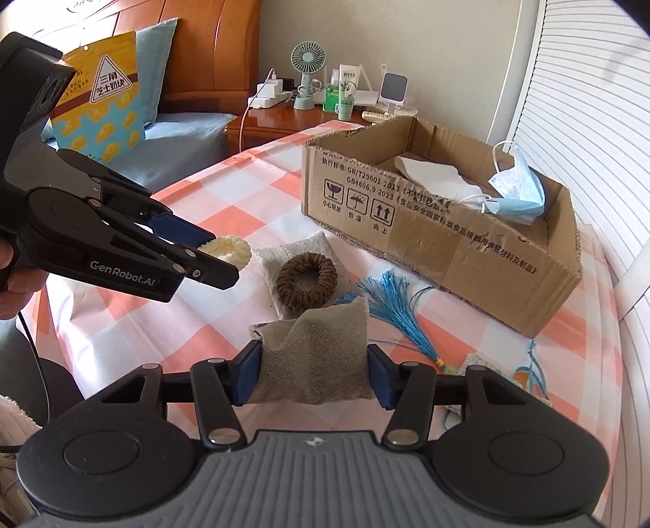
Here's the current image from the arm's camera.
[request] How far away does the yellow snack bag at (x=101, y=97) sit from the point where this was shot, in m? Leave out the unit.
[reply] 0.471
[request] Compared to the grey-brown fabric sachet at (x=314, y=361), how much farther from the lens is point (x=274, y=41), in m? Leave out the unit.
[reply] 0.666
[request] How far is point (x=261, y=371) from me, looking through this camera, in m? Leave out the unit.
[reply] 0.126
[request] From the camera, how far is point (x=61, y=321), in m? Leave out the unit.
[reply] 0.189
